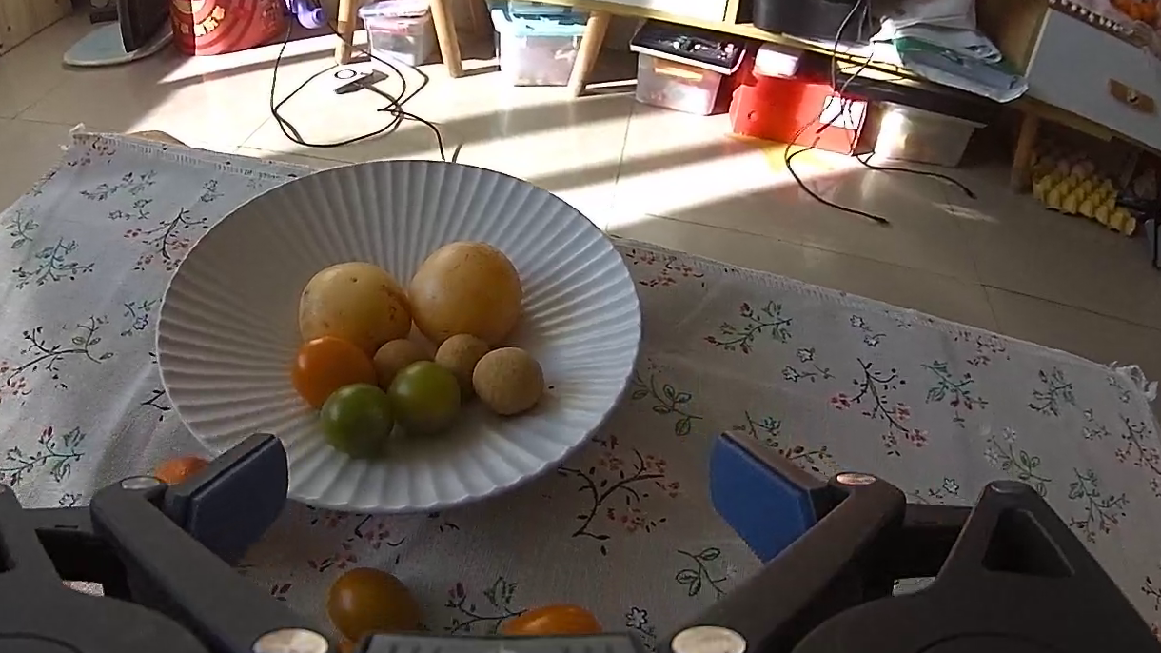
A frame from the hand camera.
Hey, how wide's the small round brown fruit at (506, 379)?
approximately 27 mm
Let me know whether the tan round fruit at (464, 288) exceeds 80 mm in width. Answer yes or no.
no
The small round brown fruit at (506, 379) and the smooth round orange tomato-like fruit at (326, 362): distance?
approximately 70 mm
